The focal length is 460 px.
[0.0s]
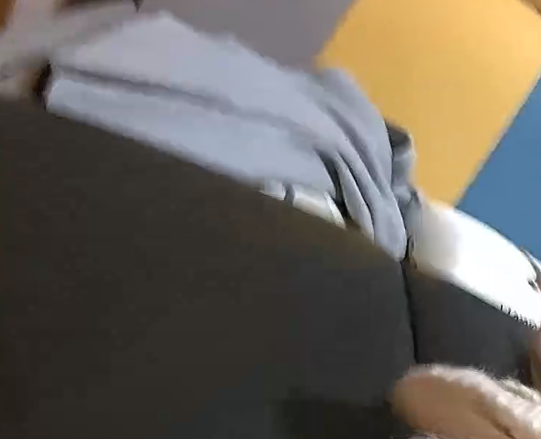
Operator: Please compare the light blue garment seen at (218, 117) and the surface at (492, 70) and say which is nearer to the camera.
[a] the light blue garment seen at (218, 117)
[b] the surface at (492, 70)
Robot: a
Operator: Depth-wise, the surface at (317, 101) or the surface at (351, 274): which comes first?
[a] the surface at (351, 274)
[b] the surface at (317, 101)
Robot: a
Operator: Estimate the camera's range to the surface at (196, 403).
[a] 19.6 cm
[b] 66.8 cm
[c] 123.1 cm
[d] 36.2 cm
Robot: a
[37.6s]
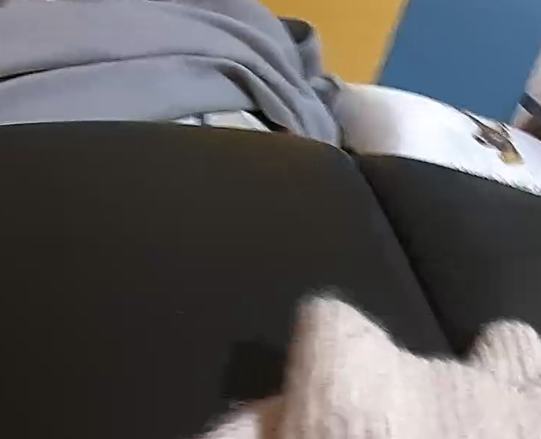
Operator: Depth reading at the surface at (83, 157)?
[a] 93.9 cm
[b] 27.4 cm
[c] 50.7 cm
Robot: b
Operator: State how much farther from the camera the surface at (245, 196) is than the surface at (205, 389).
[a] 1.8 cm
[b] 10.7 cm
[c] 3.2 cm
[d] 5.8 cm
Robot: b
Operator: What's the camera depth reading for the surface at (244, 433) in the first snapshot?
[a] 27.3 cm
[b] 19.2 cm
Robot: b
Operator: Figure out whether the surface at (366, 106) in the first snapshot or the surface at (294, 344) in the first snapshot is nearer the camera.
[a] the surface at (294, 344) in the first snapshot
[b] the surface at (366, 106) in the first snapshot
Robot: a
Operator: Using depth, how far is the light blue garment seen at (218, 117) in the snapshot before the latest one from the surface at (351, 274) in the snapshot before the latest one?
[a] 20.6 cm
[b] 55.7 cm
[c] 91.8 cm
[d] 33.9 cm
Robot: d
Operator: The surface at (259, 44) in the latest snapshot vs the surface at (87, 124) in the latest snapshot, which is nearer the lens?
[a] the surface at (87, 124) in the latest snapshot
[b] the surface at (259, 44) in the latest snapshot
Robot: a
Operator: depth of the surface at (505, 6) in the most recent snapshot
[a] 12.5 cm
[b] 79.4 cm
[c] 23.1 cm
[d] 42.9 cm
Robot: b
